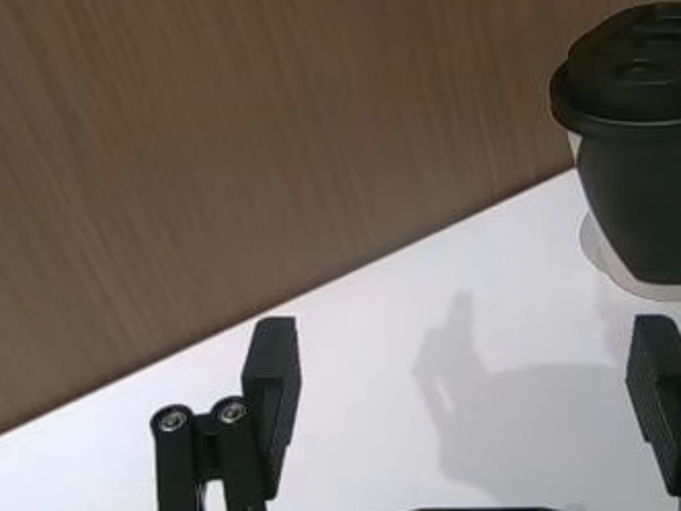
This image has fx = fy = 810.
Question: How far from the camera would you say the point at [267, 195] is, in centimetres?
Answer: about 39.2 centimetres

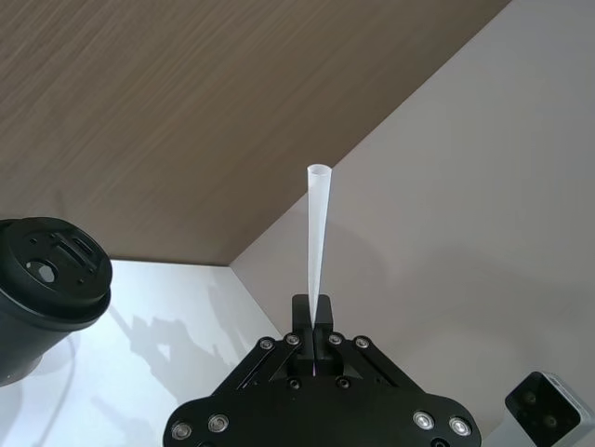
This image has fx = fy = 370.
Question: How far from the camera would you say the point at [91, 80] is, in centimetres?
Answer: about 28.0 centimetres

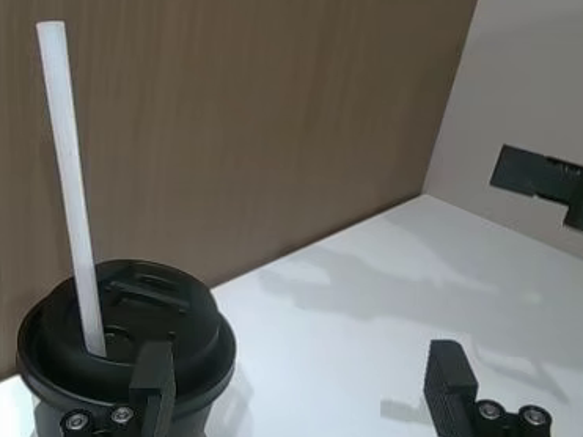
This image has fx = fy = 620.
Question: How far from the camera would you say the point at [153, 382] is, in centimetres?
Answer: about 16.1 centimetres

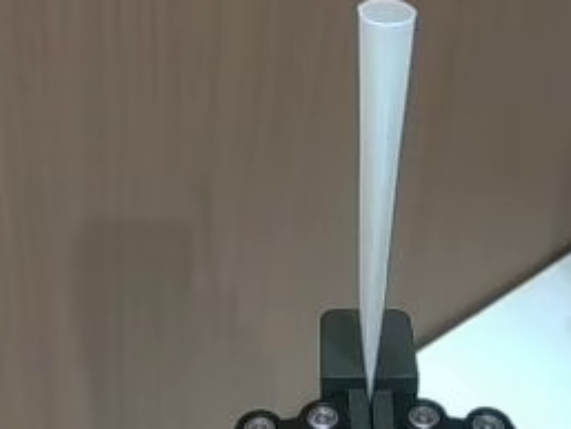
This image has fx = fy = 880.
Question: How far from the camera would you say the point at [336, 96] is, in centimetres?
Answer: about 43.3 centimetres

